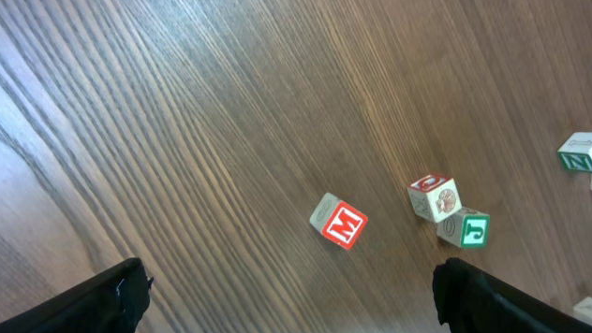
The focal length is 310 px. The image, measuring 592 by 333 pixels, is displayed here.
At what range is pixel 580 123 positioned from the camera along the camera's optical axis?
1.078 feet

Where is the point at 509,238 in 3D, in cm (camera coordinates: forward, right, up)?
(32.5, 23.0, -7.9)

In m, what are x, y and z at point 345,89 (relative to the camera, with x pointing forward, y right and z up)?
(0.253, 0.041, 0.064)

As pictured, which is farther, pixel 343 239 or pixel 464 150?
pixel 464 150

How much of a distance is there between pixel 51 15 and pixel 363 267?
0.306m

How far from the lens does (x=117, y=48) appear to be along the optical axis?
0.208m

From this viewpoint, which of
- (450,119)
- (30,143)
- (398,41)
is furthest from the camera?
(450,119)

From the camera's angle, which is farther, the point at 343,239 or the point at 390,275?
the point at 390,275

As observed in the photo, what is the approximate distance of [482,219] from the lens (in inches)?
10.70

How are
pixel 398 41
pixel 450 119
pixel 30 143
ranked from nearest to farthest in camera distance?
pixel 30 143 → pixel 398 41 → pixel 450 119

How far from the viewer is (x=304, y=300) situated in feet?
0.889

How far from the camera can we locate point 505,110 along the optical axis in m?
0.300

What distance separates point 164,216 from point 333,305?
0.170 metres

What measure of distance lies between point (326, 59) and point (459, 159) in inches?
6.43

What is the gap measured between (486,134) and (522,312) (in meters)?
0.281

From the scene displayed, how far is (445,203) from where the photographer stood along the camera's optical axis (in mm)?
259

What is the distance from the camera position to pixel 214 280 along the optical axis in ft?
0.811

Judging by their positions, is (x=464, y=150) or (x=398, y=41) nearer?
(x=398, y=41)

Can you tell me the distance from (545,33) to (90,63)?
406 mm

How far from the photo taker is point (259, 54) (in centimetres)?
23.2

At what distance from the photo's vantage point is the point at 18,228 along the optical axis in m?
0.207

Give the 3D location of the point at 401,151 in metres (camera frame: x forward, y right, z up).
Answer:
(0.275, 0.095, 0.014)

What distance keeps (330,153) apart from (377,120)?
2.03 inches
